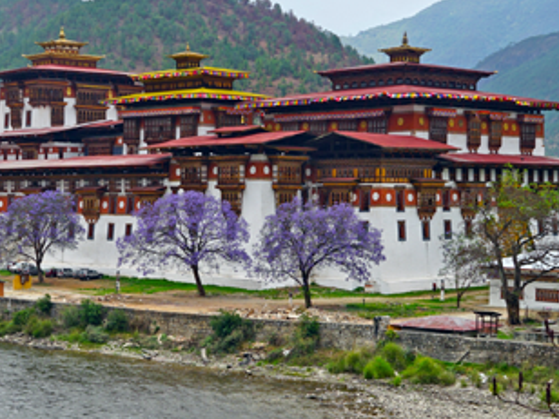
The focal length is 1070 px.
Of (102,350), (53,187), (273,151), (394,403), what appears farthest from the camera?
(53,187)

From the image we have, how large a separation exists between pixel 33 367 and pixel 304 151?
24.2m

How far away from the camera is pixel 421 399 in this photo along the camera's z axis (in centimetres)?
4166

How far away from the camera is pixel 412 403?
41.1 metres

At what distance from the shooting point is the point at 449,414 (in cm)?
3925

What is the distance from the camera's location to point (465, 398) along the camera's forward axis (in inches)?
1642

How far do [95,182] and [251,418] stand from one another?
3943cm

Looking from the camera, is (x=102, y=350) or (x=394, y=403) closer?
(x=394, y=403)

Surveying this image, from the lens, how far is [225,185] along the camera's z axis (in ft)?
219

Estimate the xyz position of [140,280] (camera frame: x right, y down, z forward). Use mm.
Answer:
(-9086, 4611, 69673)

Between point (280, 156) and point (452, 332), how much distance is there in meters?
22.6

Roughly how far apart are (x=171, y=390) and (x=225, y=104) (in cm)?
3768

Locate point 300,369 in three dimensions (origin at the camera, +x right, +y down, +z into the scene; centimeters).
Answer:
(93, 707, 4735)

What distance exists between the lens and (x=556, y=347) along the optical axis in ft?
140

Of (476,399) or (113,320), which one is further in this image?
(113,320)

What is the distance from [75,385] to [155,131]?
121ft

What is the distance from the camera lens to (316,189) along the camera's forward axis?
66592 mm

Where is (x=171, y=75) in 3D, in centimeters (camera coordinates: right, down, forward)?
(-804, -989, 8029)

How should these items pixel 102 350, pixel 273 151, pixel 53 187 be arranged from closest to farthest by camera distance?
pixel 102 350, pixel 273 151, pixel 53 187

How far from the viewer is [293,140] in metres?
65.4

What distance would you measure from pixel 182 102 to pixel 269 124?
726cm

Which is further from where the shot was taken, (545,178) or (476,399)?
(545,178)

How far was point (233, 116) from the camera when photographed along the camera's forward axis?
77.6m
